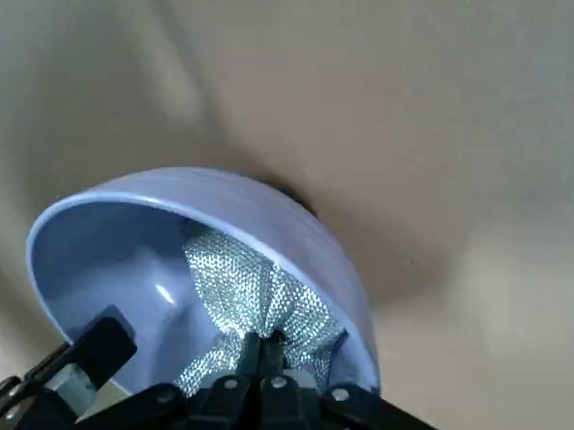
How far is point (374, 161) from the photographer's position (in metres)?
0.14

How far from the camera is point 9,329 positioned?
0.34 meters

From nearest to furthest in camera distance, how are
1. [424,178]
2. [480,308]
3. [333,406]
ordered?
[333,406] → [424,178] → [480,308]

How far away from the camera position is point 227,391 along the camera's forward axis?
0.10 metres

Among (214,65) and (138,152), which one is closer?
(214,65)

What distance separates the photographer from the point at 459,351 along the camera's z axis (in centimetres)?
17.7

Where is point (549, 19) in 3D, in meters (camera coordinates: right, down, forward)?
(0.068, -0.051, 0.097)

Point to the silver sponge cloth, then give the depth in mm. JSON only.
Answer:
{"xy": [242, 281], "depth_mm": 152}

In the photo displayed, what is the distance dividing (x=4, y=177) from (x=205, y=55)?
0.16 metres

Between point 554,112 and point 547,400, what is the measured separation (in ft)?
0.47

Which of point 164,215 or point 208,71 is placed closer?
point 208,71

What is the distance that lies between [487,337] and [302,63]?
0.465 feet

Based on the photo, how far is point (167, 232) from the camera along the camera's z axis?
17.5cm

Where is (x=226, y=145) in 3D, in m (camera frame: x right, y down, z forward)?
(-0.024, -0.028, 0.151)

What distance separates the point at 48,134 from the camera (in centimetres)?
17.9

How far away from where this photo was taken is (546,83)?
105 millimetres

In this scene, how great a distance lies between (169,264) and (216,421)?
0.372 ft

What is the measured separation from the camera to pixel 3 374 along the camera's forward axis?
1.367ft
